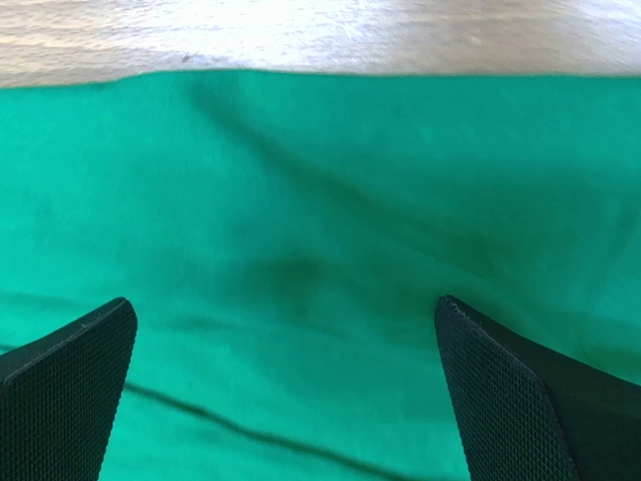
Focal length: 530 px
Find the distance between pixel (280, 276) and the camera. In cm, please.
18.8 cm
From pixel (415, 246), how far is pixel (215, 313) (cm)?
8.2 cm
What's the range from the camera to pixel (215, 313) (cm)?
20.1 cm
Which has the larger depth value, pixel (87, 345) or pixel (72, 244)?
pixel (72, 244)
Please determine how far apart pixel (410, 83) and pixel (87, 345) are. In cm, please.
11.1 cm
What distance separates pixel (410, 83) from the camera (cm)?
15.4 cm
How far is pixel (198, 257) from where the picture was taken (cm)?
19.3 cm
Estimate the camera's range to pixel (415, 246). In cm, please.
17.0 cm
